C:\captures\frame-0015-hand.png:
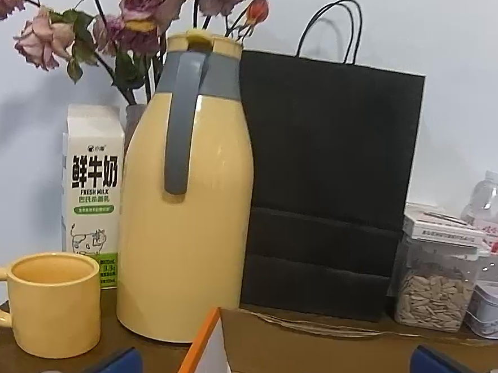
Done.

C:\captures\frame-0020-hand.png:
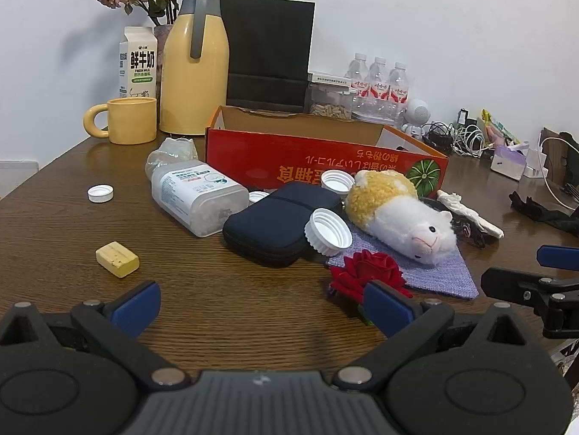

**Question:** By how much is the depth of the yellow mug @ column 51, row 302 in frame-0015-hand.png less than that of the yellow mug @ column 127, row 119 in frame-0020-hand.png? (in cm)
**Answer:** 18.6 centimetres.

